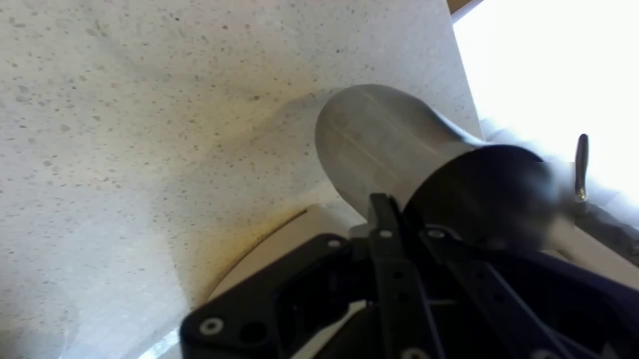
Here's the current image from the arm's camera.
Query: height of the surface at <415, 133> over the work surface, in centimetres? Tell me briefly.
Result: The surface at <415, 133> is 14.1 centimetres above the work surface.
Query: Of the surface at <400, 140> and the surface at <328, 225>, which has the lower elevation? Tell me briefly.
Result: Of the surface at <400, 140> and the surface at <328, 225>, the surface at <328, 225> is lower.
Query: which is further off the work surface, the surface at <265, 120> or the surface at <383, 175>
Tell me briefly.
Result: The one that's higher is the surface at <383, 175>.
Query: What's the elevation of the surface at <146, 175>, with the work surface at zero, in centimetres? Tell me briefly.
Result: The surface at <146, 175> is 0.0 centimetres above the work surface.
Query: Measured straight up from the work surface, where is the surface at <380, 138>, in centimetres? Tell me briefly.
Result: Measured up from the work surface, the surface at <380, 138> is at 12.9 centimetres.
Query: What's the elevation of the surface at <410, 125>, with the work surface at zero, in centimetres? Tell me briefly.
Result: Measured up from the work surface, the surface at <410, 125> is at 13.5 centimetres.
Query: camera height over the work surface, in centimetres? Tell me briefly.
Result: The camera is 27.1 centimetres above the work surface.
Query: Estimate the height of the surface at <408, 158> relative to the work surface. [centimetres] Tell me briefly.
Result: The surface at <408, 158> is 15.3 centimetres above the work surface.
